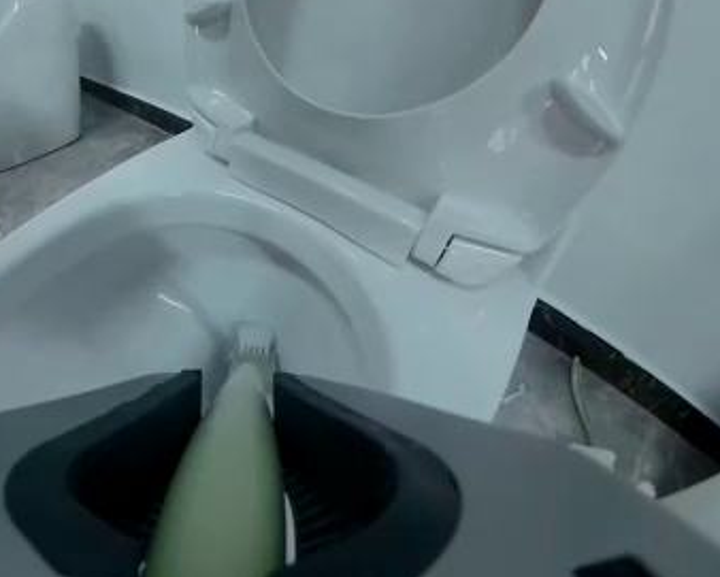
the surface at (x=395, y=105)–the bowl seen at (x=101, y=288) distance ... 0.314 m
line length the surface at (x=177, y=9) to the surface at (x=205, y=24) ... 0.689 m
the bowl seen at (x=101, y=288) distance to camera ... 0.241 m
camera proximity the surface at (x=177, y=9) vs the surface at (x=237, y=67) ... the surface at (x=237, y=67)
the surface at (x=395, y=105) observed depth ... 0.239 m
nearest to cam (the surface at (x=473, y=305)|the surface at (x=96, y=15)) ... the surface at (x=473, y=305)
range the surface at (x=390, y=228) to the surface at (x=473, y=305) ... 0.084 m
